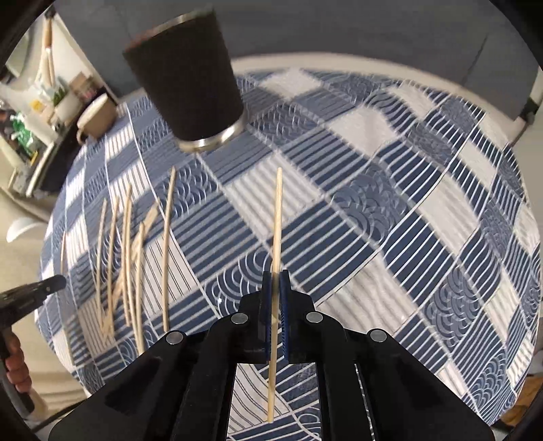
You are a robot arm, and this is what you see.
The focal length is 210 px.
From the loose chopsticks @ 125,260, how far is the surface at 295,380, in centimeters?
22.4 cm
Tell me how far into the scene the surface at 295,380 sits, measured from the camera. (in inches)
Close to 5.6 in.
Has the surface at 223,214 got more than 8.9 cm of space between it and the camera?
yes
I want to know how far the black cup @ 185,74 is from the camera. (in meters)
Around 0.149 m.
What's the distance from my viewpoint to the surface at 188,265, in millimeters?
Depth: 196 mm.
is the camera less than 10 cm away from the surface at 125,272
no
